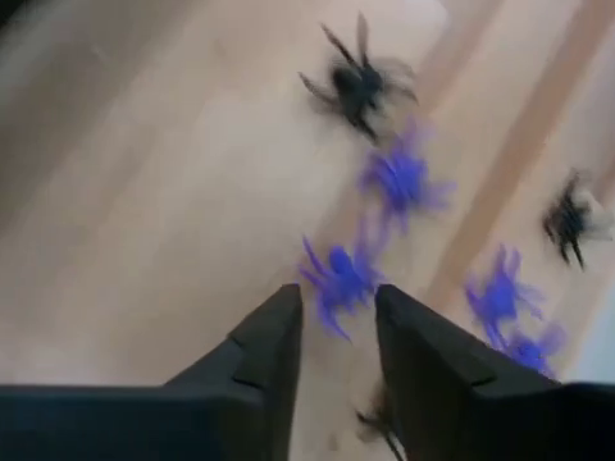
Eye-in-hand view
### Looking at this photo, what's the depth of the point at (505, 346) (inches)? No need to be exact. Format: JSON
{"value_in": 6}

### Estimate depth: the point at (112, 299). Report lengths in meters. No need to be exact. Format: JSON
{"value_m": 0.10}

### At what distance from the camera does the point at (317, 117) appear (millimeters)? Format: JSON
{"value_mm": 118}

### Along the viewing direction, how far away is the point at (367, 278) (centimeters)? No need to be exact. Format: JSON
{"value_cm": 13}

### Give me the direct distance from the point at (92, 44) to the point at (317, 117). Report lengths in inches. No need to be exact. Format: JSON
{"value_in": 2}

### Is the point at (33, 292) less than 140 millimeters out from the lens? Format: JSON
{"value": true}

